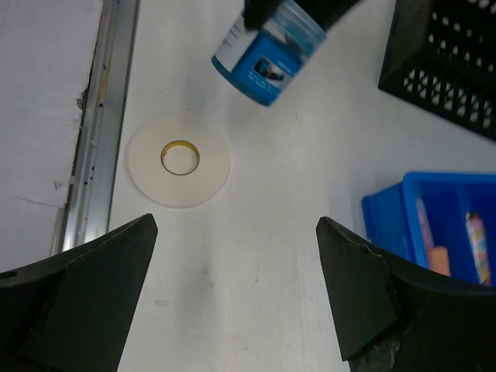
(1) If the camera panned left, would the blue-topped container near x=450, y=195's distance from the centre of the view grow?
Solution: yes
(2) If the blue-topped container near x=450, y=195 were nudged toward the picture's centre line, which way would it travel, right or left?
Solution: left
